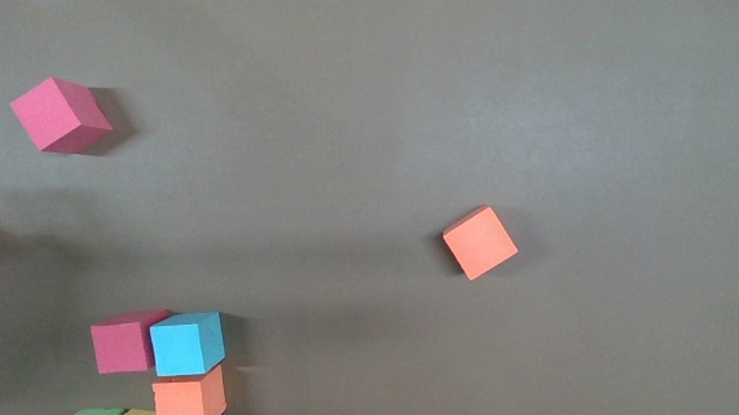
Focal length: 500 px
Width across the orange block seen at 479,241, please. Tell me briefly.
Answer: Approximately 5.9cm.
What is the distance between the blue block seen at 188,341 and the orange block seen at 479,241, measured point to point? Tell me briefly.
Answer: Somewhere around 35.6cm.
